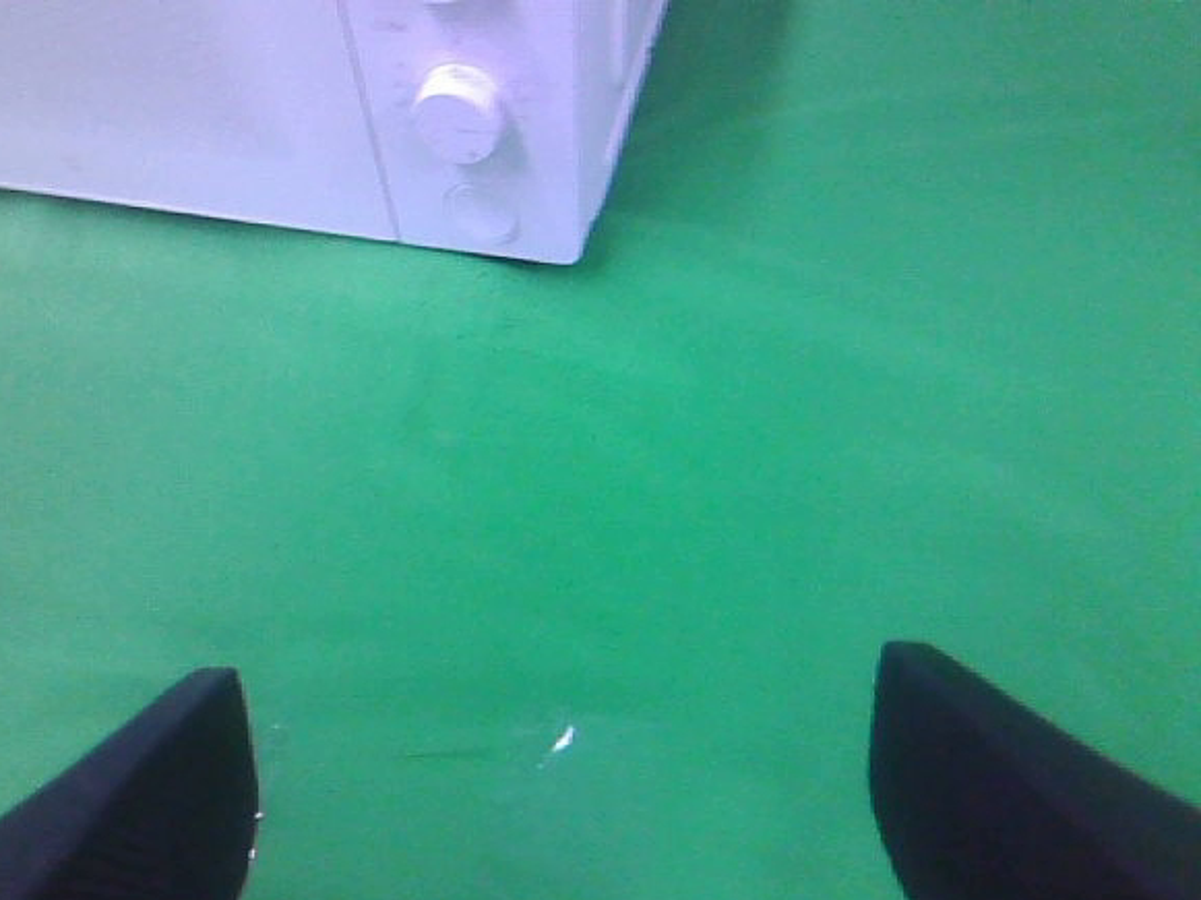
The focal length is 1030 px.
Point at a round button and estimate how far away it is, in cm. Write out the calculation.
Position in the image: (459, 118)
Edges: (417, 93), (501, 134)
Span in the image = √((501 - 417)² + (134 - 93)²) = 93 px
Real span ≈ 3.6 cm
Depth = focal length · real span / span in the image = 1030 · 3.6 / 93 = 39.9 cm
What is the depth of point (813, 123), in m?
0.56
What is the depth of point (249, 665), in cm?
41.4
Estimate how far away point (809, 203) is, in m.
0.53
